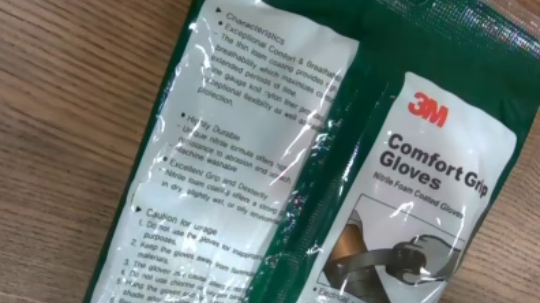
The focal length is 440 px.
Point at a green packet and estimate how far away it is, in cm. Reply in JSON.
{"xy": [362, 66], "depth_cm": 15.2}
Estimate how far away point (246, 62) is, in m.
0.142
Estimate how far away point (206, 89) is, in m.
0.141
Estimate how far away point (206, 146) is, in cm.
14.4
